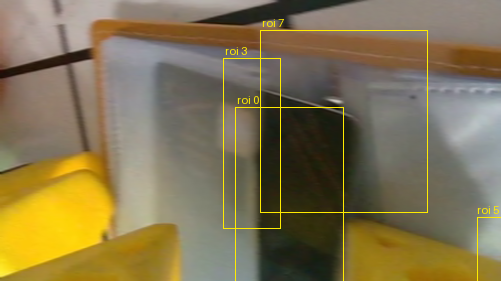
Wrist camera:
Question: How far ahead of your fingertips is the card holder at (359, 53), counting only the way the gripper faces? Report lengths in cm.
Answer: 1.0

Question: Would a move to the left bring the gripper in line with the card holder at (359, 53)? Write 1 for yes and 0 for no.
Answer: 0

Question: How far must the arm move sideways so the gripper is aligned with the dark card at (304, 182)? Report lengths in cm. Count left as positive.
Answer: -0.9

